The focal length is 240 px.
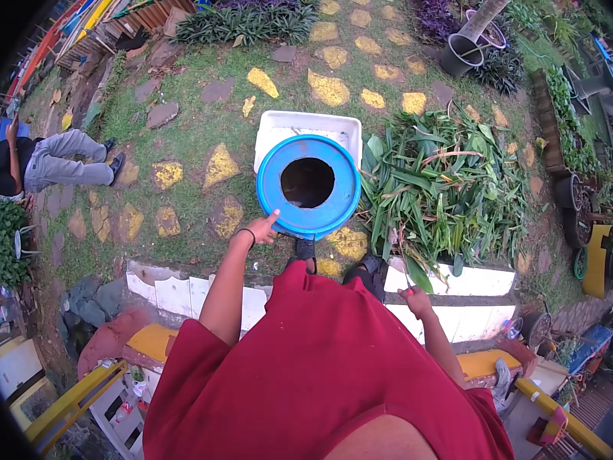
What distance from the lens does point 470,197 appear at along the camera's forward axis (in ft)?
3.841

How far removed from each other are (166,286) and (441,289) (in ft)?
6.173

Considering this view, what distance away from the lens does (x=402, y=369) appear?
22.6 centimetres

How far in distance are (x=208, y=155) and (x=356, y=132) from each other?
3.275 ft

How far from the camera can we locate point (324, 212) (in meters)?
0.698

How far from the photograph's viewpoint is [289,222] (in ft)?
2.263

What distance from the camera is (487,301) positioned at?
1274mm

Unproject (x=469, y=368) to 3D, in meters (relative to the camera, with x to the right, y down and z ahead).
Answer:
(1.061, 0.924, 1.082)

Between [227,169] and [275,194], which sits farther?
[227,169]

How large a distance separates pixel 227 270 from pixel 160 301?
1332 mm

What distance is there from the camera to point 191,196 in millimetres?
1476

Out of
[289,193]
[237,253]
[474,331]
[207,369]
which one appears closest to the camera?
[207,369]

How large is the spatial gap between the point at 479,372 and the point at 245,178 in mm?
2041

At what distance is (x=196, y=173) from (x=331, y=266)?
111.3cm

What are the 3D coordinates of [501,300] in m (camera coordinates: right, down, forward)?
(1.487, 0.541, 1.288)

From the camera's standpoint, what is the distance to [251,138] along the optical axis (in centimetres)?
149.5

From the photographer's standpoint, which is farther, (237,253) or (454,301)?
(454,301)

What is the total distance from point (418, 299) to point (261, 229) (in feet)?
1.595

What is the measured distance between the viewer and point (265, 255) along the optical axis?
4.979ft

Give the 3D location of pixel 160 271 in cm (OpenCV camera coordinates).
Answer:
(-99.1, 26.8, 135.3)

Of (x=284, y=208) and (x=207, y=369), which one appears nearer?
(x=207, y=369)

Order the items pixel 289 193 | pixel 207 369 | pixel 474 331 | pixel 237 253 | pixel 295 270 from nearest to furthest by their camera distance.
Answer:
1. pixel 207 369
2. pixel 237 253
3. pixel 295 270
4. pixel 289 193
5. pixel 474 331

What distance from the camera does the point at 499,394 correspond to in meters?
0.908
